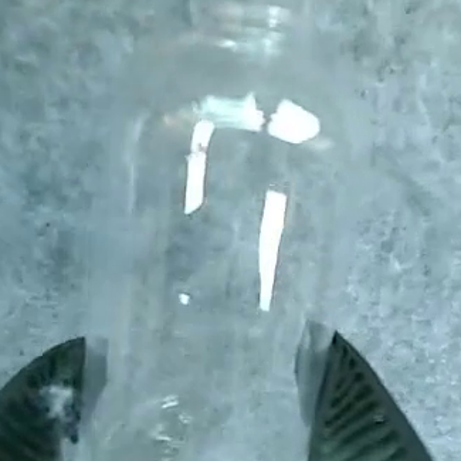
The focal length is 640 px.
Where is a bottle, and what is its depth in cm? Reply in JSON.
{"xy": [237, 173], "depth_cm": 13.3}
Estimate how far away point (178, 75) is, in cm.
12.8
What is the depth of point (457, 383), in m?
0.149
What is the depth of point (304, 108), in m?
0.133
